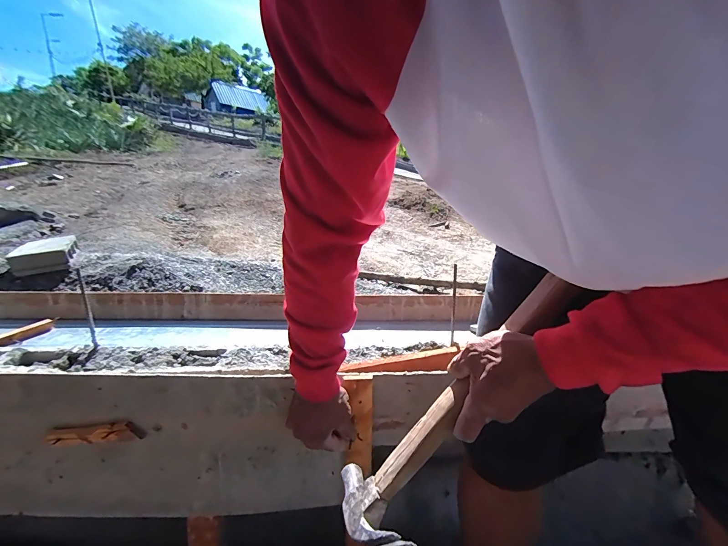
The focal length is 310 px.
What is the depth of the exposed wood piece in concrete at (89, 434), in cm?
45.8
